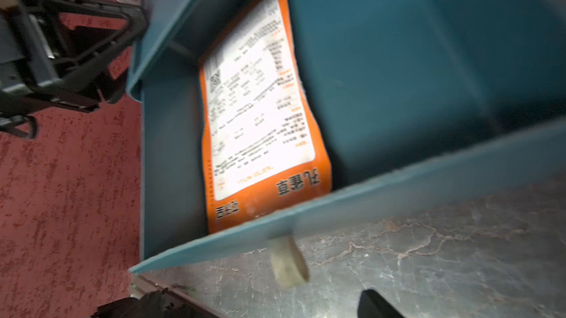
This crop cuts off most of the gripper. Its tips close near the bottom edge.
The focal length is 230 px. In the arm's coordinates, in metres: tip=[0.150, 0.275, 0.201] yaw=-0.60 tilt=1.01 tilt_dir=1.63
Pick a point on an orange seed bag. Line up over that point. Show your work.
Orange seed bag: at (263, 120)
Going straight down, the gripper lands at: (390, 271)
Error right in the image ≈ -0.024 m
Error up in the image ≈ 0.102 m
Image right, in the arm's axes = (cos(yaw), sin(yaw)) = (cos(-0.60), sin(-0.60)) = (0.825, -0.565)
Image up, in the arm's axes = (-sin(yaw), cos(yaw)) = (0.565, 0.825)
Move = error right · image right + error up · image up = -0.024 · (0.825, -0.565) + 0.102 · (0.565, 0.825) = (0.038, 0.098) m
New position = tip + move = (0.150, 0.275) + (0.038, 0.098) = (0.188, 0.373) m
Length of the move = √(0.038² + 0.098²) = 0.105 m
Lined up before the move (within 0.02 m)? 0.105 ≥ 0.02, so no
